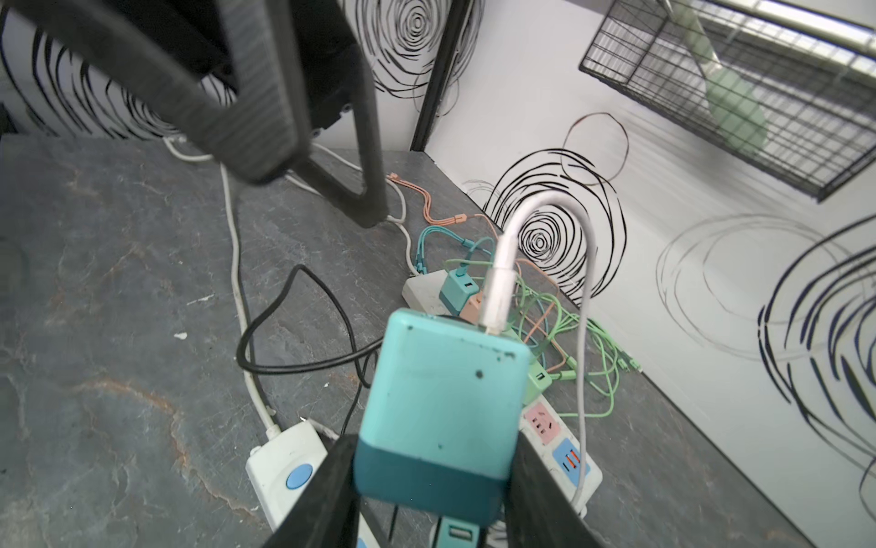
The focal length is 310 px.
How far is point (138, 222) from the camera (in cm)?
37.6
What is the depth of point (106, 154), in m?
0.433
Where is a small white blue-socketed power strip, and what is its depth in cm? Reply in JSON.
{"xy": [284, 463], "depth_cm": 23.9}
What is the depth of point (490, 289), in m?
0.090
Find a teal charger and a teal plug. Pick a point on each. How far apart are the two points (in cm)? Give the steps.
Teal charger: at (436, 446), depth ≈ 7.6 cm
Teal plug: at (457, 288), depth ≈ 38.8 cm
Offset across the image ≈ 4.1 cm
Depth offset = 38.8 - 7.6 = 31.2 cm
Distance = √(offset across the image² + depth offset²) = √(4.1² + 31.2²) = 31.5 cm
